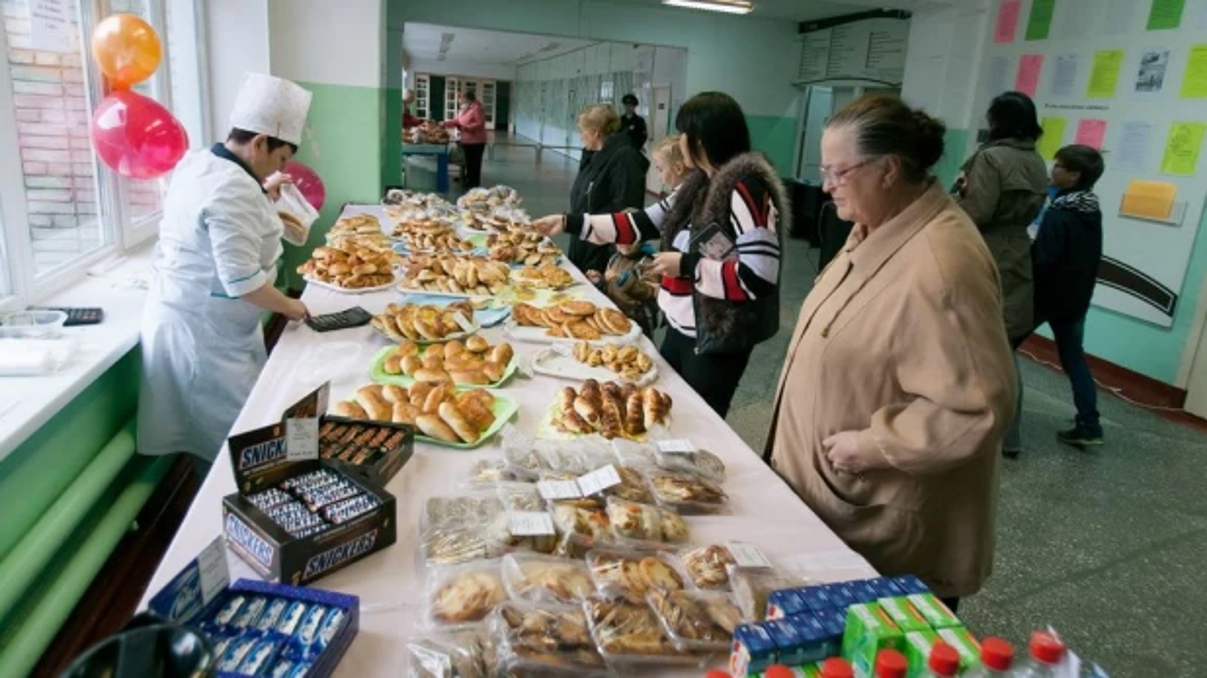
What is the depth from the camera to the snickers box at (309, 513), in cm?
110.7
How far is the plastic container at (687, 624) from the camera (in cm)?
99.2
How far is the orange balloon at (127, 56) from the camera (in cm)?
262.3
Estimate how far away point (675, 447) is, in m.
1.48
